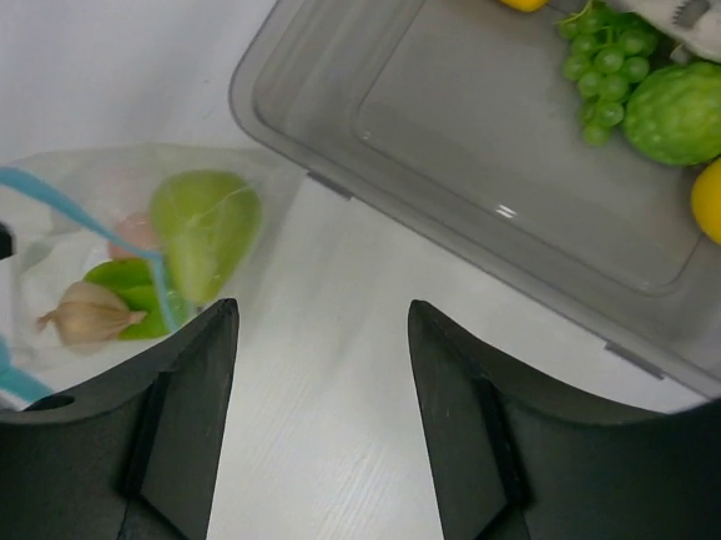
When the green fruit near (x=672, y=122) is dragged toward the photo's centre, which side of it leads, right or left?
[A] left
[B] right
[A]
If the gripper closed right now aiming at the green fruit near (x=672, y=122), on which side of the green fruit near (x=672, y=122), from the camera's view, would the gripper close, left or right?
[A] left
[B] right
[A]
